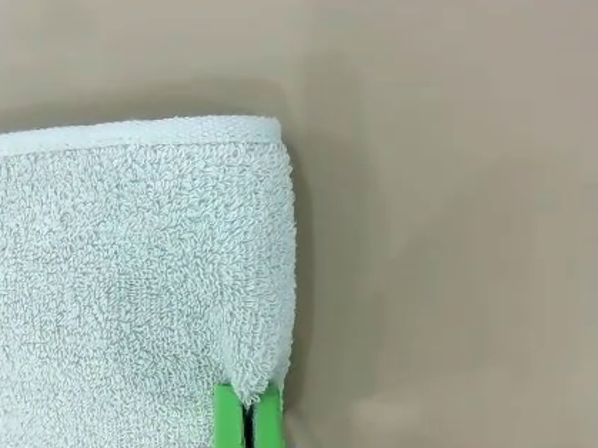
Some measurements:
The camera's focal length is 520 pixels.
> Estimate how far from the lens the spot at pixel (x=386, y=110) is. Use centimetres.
14.3
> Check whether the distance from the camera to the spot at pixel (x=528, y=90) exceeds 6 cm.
Yes
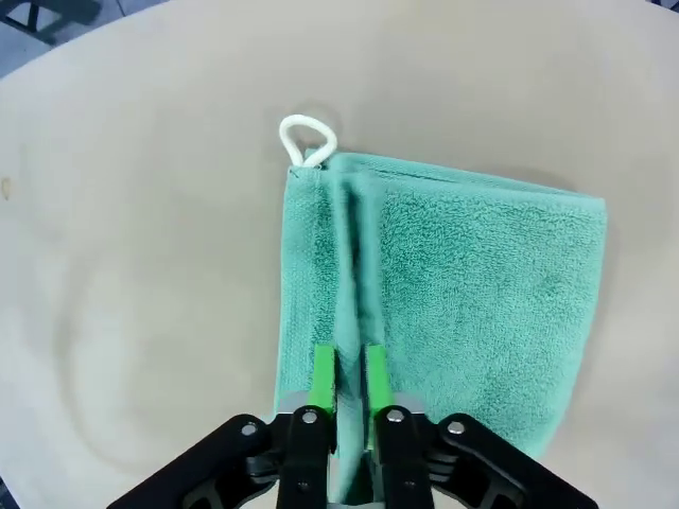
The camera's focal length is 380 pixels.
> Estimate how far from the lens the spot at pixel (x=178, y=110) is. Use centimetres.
20.0
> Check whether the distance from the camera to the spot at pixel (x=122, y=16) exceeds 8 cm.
Yes
